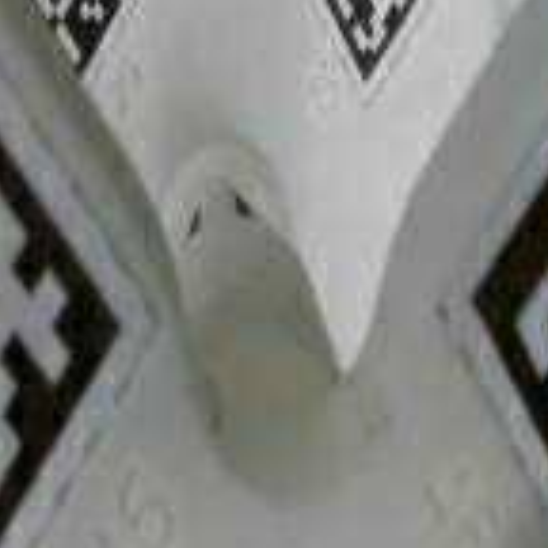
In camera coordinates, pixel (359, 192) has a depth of 19.8 cm.
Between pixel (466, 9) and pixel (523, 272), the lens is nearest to pixel (523, 272).
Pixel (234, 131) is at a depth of 18.9 cm.
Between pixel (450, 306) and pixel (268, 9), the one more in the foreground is pixel (450, 306).
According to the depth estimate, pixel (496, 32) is 19.4 cm from the camera.
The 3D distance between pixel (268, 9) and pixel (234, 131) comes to 2.3 cm.
